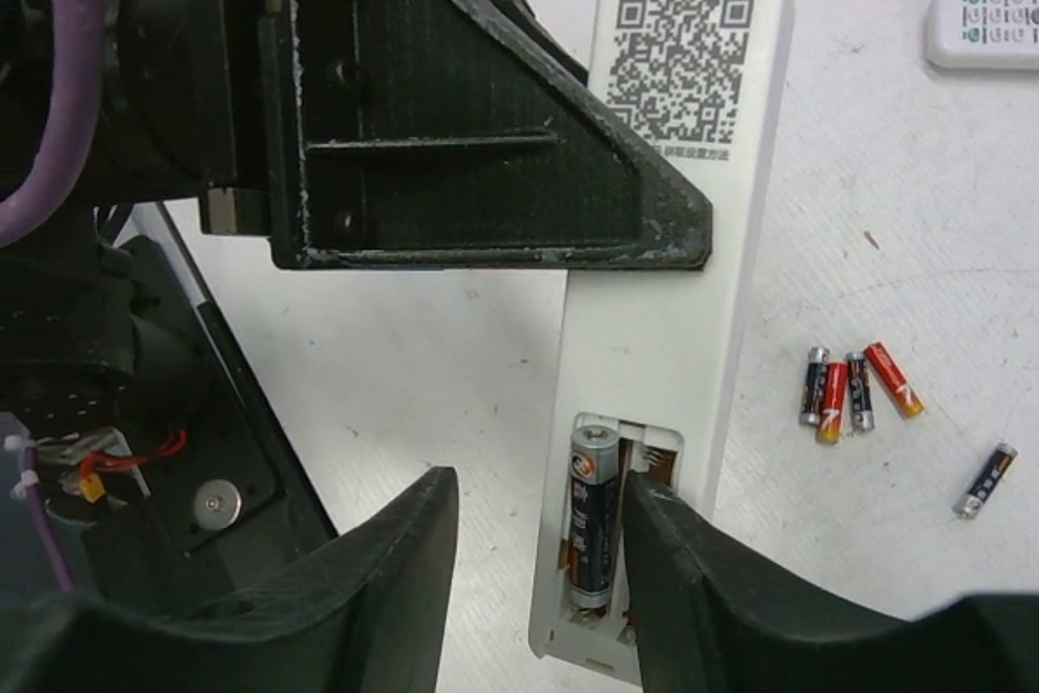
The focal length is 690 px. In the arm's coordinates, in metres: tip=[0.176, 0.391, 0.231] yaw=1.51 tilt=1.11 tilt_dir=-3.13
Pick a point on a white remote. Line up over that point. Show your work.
White remote: pixel (994, 28)
Where the gripper would land: (539, 487)
Gap right in the image ≈ 0.227 m
Gap up in the image ≈ 0.279 m
Image right, in the arm's axes = (cos(yaw), sin(yaw)) = (cos(1.51), sin(1.51)) = (0.061, 0.998)
Image up, in the arm's axes = (-sin(yaw), cos(yaw)) = (-0.998, 0.061)
Move = gap right * image right + gap up * image up = 0.227 * (0.061, 0.998) + 0.279 * (-0.998, 0.061) = (-0.265, 0.244) m
New position = tip + move = (0.176, 0.391) + (-0.265, 0.244) = (-0.089, 0.635) m
Length of the move = sqrt((-0.265)^2 + 0.244^2) = 0.360 m
Lined up before the move (within 0.02 m)? 0.360 >= 0.02, so no
